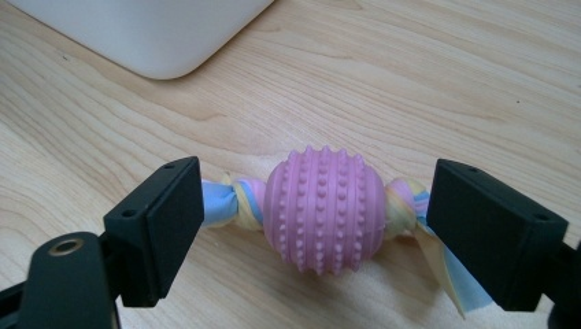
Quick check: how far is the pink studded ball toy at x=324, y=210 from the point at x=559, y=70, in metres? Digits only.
0.233
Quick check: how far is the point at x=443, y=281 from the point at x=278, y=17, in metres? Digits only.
0.226
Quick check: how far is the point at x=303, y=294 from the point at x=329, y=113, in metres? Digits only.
0.114
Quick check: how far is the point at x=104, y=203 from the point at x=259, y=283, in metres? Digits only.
0.100
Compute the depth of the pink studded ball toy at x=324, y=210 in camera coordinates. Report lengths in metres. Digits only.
0.112
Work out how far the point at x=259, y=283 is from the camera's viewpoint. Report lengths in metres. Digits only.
0.148
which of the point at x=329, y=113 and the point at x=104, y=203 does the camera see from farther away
point at x=329, y=113
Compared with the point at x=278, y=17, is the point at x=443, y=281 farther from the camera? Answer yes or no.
No.
